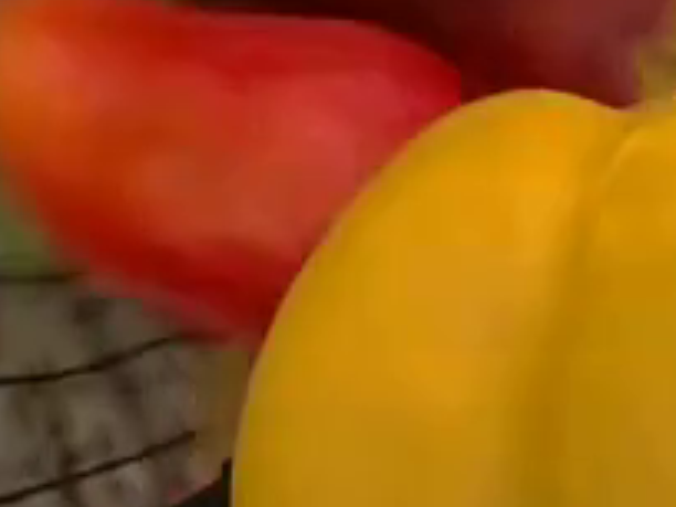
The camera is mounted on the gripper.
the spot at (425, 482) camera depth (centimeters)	7.8
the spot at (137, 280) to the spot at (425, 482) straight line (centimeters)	13.3
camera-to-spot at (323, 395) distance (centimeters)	8.2
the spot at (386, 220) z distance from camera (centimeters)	8.8
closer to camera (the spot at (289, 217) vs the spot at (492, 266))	spot at (492, 266)
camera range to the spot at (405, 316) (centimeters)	8.2
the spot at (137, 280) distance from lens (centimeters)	20.3
